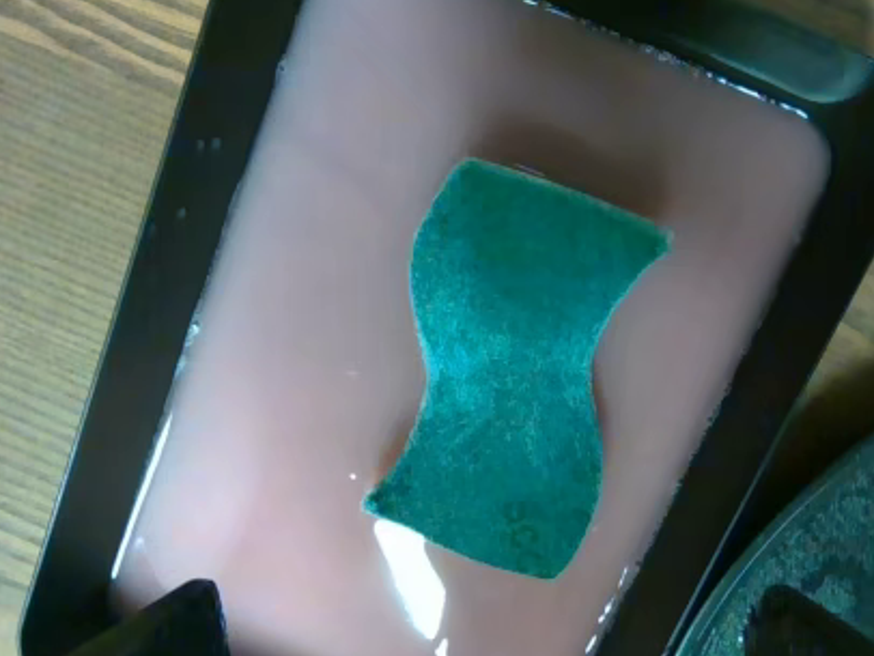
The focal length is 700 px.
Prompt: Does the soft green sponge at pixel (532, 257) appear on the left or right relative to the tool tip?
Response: right

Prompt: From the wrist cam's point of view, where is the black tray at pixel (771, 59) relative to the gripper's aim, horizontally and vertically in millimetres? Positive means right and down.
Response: (80, -66)

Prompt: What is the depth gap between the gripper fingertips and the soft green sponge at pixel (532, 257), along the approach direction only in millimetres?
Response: 123

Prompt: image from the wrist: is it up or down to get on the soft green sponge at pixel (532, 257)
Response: up

